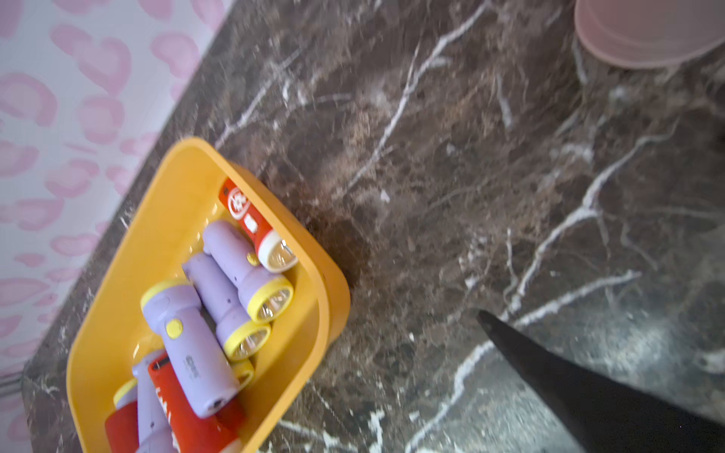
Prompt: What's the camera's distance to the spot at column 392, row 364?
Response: 208 millimeters

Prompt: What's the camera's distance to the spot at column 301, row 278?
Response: 270 millimeters

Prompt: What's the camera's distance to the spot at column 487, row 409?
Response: 191 millimeters

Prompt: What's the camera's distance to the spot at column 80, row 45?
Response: 323 millimeters

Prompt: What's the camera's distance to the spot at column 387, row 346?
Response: 211 millimeters

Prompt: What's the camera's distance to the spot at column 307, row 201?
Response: 261 millimeters

